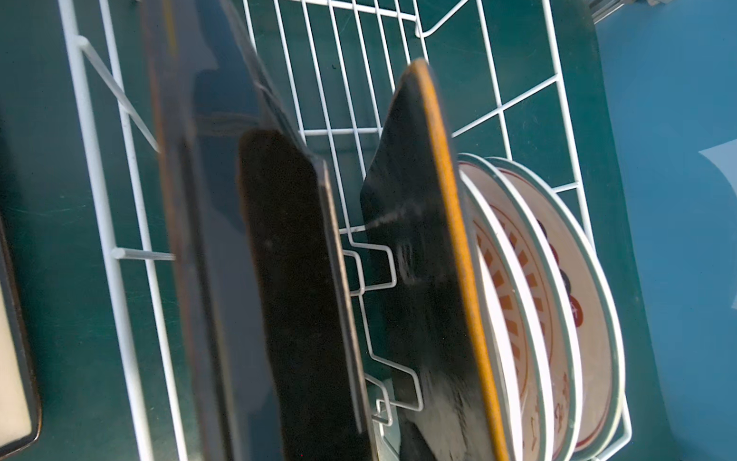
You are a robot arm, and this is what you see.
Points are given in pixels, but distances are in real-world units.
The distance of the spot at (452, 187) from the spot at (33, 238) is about 25.5cm.
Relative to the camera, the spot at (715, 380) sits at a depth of 51.1cm.
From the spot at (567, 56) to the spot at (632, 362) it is 44.0cm.
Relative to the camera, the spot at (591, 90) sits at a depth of 54.0cm.
